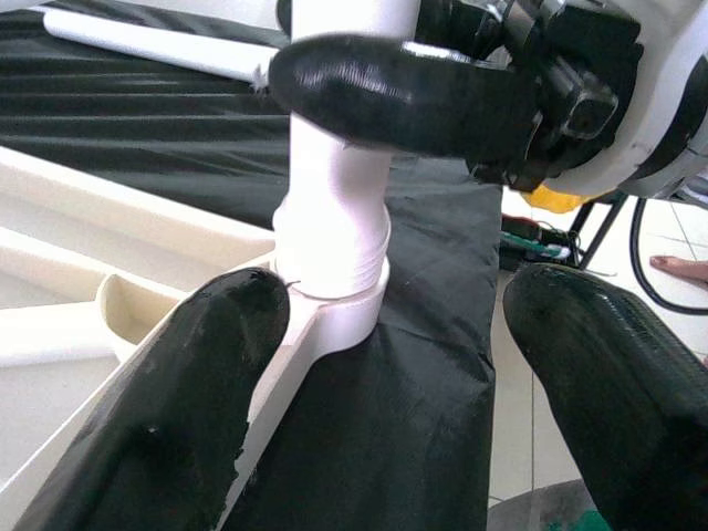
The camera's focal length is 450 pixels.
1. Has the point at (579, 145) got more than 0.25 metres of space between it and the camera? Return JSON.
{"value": false}
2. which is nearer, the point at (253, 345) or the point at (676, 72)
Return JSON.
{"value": "point at (253, 345)"}
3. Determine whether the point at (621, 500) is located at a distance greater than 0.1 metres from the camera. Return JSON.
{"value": false}
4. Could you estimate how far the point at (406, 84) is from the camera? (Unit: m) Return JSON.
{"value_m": 0.078}
